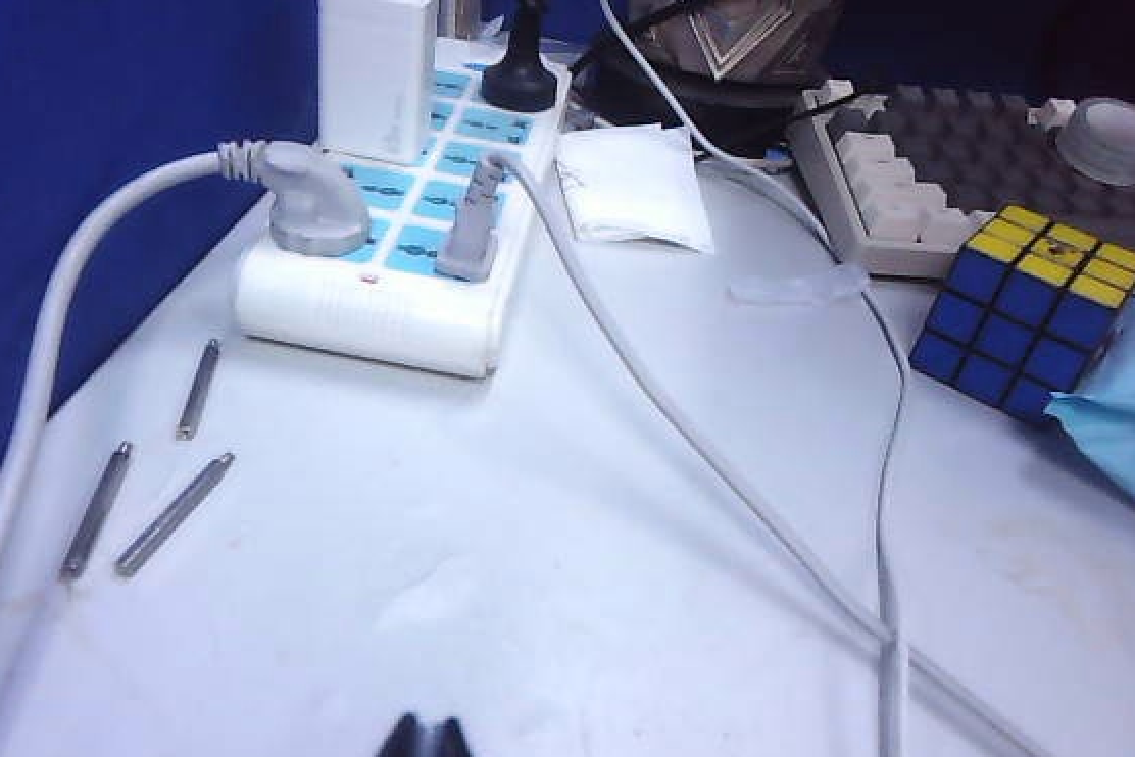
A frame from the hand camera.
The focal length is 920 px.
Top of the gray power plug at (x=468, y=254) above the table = 5.7 centimeters
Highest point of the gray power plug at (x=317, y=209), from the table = 7.5 centimeters
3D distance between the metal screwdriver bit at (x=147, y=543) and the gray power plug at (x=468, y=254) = 14.4 centimeters
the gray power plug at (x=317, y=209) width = 3.2 centimeters
